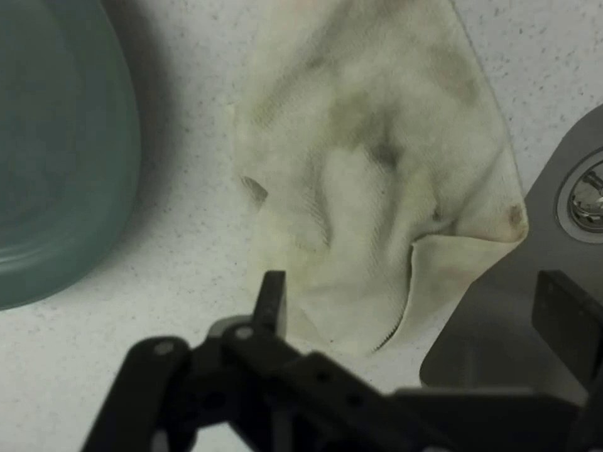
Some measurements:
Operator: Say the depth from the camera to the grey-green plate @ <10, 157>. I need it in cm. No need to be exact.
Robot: Around 26 cm.
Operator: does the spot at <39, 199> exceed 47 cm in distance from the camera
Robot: No.
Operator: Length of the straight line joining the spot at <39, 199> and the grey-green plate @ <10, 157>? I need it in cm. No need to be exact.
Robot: Around 3 cm.
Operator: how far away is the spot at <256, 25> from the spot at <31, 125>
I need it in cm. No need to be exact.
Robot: Around 13 cm.
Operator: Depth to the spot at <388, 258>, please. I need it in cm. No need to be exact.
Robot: Around 25 cm.
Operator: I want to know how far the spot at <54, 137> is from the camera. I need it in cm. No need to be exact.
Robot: Around 25 cm.
